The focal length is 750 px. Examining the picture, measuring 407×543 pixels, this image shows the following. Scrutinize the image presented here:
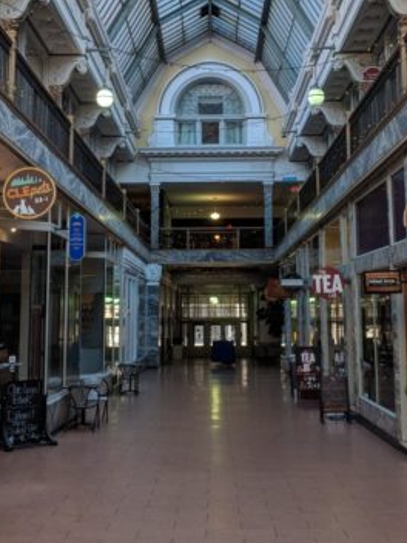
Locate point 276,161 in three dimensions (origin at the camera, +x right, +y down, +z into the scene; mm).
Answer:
(3147, -4745, 31951)

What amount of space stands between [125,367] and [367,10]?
11.2 m

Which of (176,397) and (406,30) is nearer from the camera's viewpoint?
(406,30)

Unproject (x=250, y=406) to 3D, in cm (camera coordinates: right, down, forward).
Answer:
(106, 300, 1704)

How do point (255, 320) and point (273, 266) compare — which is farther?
point (255, 320)

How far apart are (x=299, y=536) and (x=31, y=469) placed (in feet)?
14.3

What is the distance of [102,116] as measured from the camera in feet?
71.6

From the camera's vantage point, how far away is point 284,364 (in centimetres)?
2645

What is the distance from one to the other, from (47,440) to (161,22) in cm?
2128

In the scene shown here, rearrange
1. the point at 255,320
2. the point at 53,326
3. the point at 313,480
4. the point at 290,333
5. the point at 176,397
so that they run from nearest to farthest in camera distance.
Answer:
the point at 313,480, the point at 53,326, the point at 176,397, the point at 290,333, the point at 255,320

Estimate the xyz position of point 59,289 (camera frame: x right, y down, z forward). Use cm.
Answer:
(-281, 33, 1478)

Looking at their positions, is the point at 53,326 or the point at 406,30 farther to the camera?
the point at 53,326

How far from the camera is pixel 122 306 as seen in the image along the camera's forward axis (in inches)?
919

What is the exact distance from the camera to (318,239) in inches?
780

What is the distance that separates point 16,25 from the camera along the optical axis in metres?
12.2

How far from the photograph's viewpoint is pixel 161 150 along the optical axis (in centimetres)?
3147

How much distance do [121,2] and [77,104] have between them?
4583 mm

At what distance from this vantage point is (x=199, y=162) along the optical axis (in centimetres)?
3204

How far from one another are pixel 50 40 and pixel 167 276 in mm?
19669

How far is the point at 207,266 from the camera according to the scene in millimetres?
31259

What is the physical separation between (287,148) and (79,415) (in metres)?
19.5

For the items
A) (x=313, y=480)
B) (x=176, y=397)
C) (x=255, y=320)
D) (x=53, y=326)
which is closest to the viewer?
(x=313, y=480)

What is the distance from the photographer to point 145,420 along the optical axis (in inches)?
580
